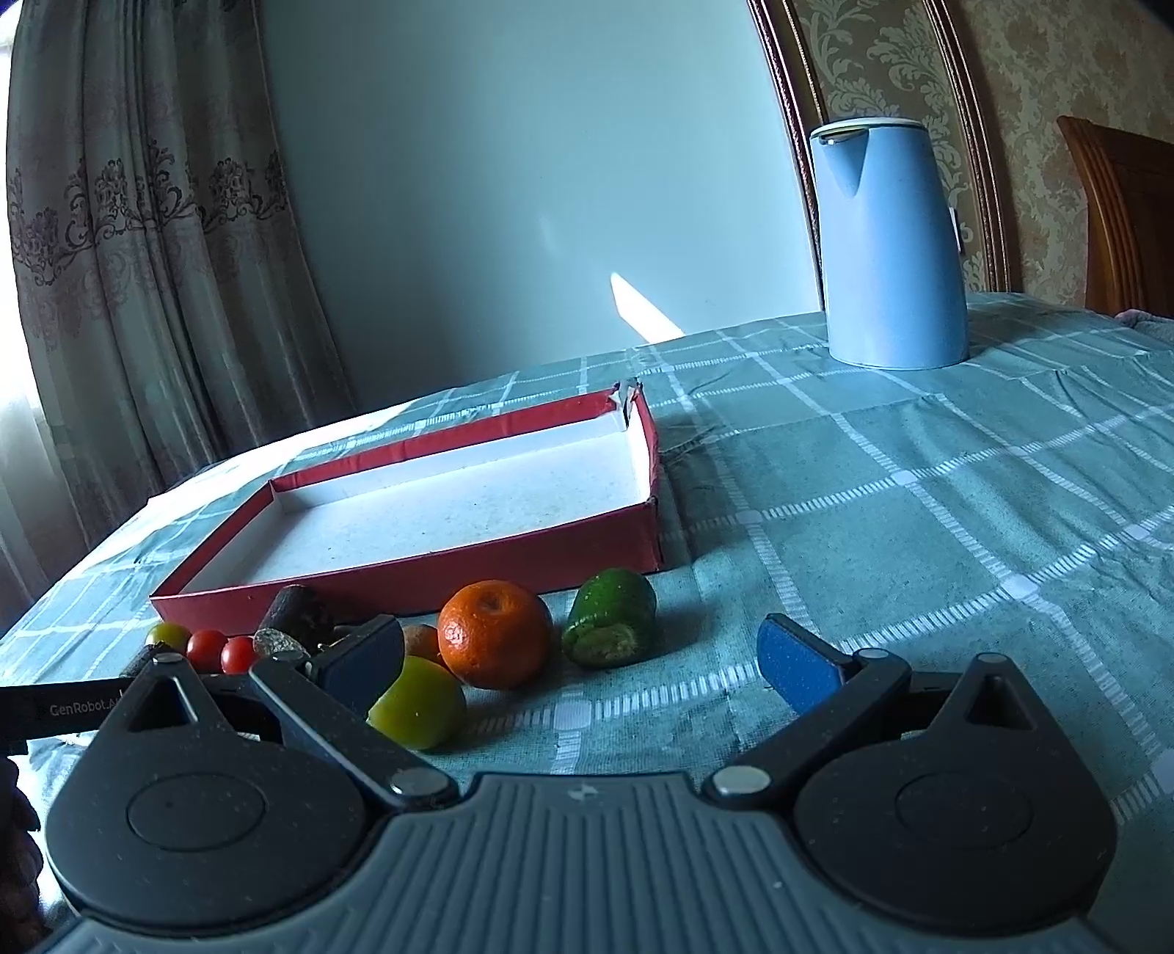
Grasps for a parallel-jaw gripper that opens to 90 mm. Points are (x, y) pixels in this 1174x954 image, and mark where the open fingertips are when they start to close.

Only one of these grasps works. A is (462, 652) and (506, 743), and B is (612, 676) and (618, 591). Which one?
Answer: B

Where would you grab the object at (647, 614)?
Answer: [[551, 704], [690, 580]]

